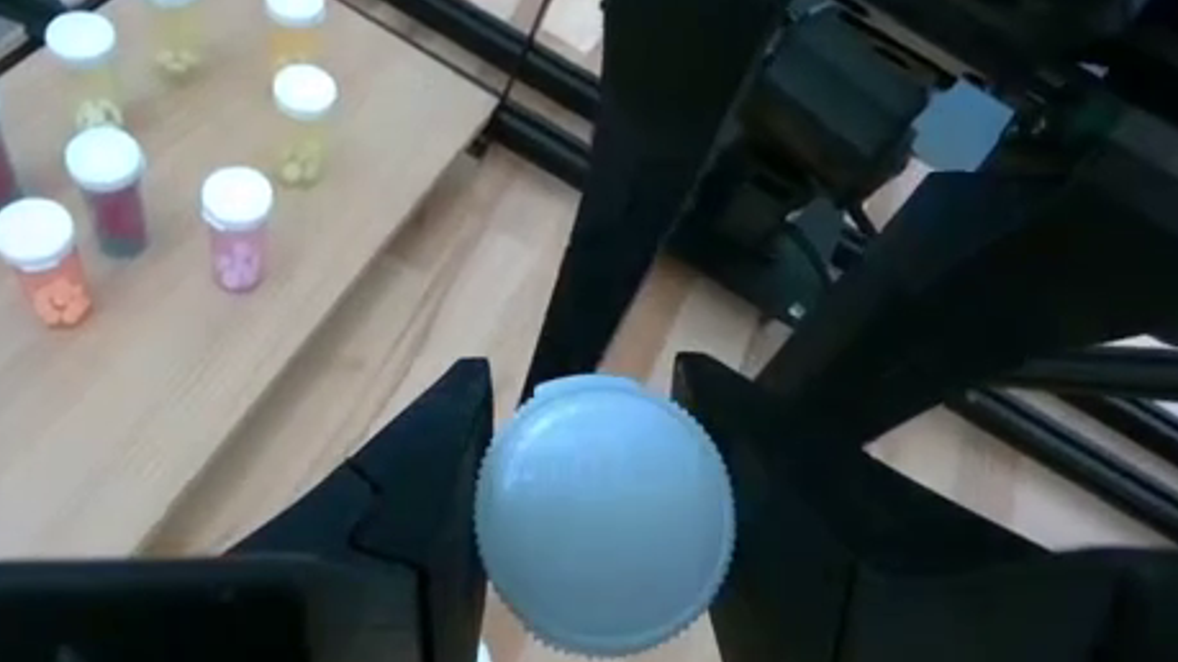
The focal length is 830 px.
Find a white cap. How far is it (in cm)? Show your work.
Position in the image: (601, 509)
Endpoints: (605, 375), (605, 658)
Span in the image = 658 - 375 = 283 px
Actual span ≈ 2.7 cm
Distance from the camera = focal length · actual span / span in the image = 830 · 2.7 / 283 = 7.9 cm
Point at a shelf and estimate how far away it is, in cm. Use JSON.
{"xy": [186, 422], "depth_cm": 33.7}
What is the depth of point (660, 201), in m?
0.107
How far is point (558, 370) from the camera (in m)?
0.118
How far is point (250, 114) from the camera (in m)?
0.421
